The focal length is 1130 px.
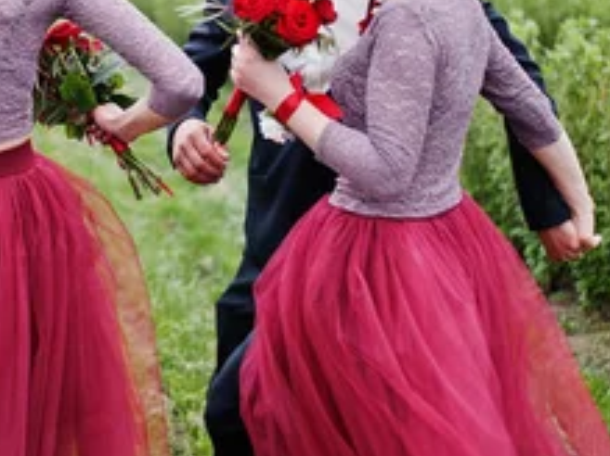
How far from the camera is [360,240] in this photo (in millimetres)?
3280

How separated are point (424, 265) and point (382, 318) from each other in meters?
0.19

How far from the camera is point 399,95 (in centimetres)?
307

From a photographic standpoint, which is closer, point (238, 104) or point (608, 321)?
point (238, 104)

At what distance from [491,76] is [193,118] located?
1065 millimetres

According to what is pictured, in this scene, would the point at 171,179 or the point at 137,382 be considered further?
the point at 171,179

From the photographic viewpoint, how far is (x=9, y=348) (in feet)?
9.95

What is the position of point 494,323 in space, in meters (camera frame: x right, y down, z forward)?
(0.54, 0.27, 3.42)

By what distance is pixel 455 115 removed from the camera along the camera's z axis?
3285mm

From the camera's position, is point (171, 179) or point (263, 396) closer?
point (263, 396)

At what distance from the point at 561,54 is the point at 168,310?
3.60 metres

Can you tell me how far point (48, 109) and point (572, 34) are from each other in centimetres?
585

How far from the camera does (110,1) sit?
3.04 metres

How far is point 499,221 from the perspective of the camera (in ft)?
29.7

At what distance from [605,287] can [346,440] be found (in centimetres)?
467

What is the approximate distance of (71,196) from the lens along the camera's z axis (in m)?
3.30

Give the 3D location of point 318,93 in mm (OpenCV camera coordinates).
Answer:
(43, -431, 3605)

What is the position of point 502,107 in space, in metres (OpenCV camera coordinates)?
(0.63, -0.39, 3.69)

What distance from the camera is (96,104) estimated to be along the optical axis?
385 cm

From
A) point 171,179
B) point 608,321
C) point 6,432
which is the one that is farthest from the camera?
point 171,179

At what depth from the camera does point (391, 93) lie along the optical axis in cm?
307

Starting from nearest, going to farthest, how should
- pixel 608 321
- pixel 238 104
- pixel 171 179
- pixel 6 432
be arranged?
pixel 6 432 → pixel 238 104 → pixel 608 321 → pixel 171 179

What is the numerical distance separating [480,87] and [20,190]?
1414mm
